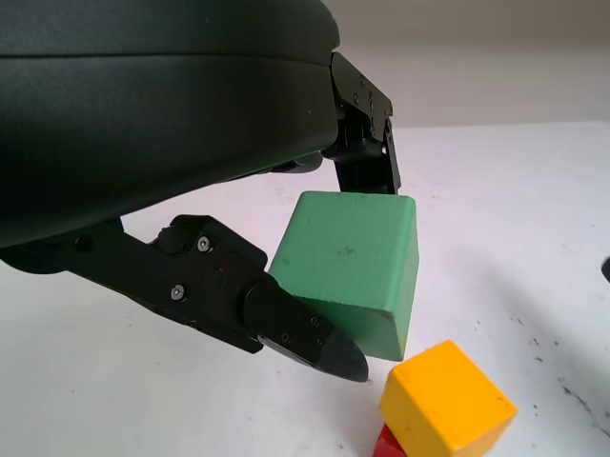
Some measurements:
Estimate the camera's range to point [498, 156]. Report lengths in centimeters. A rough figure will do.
The depth is 53 centimeters.
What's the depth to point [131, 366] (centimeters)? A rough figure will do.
Somewhere near 29 centimeters.
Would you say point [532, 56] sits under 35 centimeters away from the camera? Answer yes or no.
no
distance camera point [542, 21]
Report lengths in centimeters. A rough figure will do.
It's 44 centimeters away.
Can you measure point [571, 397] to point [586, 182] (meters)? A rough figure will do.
~0.33 meters
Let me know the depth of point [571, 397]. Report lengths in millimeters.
Looks like 290 millimeters.
